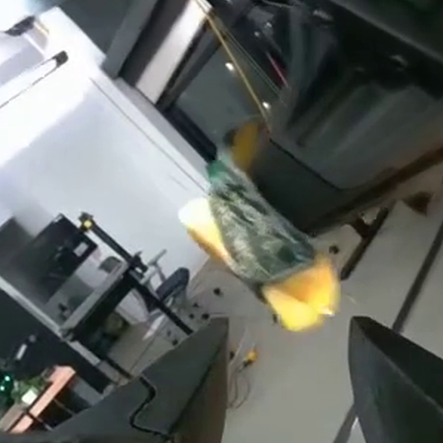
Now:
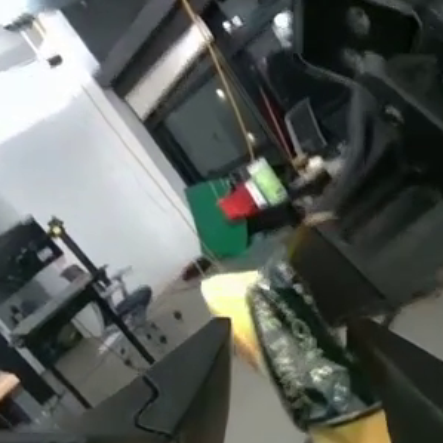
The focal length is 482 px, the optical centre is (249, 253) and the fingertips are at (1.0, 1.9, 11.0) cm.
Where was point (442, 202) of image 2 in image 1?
[387, 94]
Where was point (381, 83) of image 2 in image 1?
out of view
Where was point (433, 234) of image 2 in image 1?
[378, 124]
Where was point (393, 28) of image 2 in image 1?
out of view
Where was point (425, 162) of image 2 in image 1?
[364, 59]
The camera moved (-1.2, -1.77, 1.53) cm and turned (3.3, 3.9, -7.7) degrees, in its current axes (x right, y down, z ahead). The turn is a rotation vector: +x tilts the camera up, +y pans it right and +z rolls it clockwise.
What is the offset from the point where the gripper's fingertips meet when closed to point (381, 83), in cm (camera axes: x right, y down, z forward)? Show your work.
In image 1: out of view, so can't triangulate
Depth by eye ~ 12.5 cm
Right of the camera = (x - centre x) * depth / focal length = (381 - 249) * 12.5 / 482 = 3.4 cm
Down from the camera = (y - centre y) * depth / focal length = (83 - 253) * 12.5 / 482 = -4.4 cm
Offset = (right, down, depth) - fingertips = (3.4, -4.4, 12.5) - (1.0, 1.9, 11.0) = (2.4, -6.3, 1.5) cm
Would closing now pinch that exact spot? no
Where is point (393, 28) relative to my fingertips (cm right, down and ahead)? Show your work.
In image 1: out of view, so can't triangulate
Depth by eye ~ 16.1 cm
Right of the camera = (x - centre x) * depth / focal length = (393 - 249) * 16.1 / 482 = 4.8 cm
Down from the camera = (y - centre y) * depth / focal length = (28 - 253) * 16.1 / 482 = -7.5 cm
Offset = (right, down, depth) - fingertips = (4.8, -7.5, 16.1) - (1.0, 1.9, 11.0) = (3.8, -9.4, 5.1) cm
Would closing now pinch that exact spot? no
